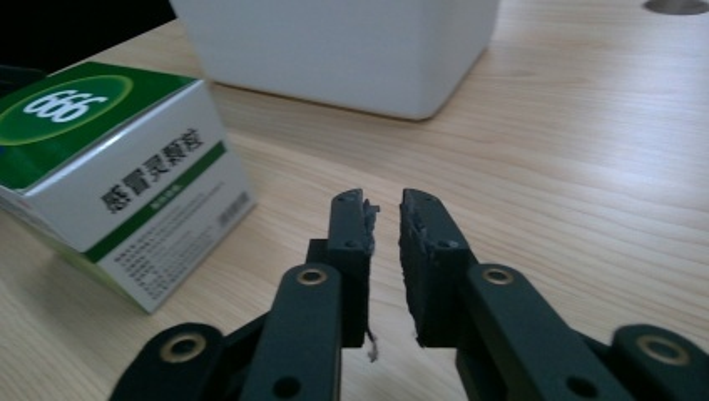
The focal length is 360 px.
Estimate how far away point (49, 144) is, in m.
0.120
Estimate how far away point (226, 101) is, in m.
0.298
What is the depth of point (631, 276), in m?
0.142
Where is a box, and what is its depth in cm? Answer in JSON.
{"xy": [124, 179], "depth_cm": 12.7}
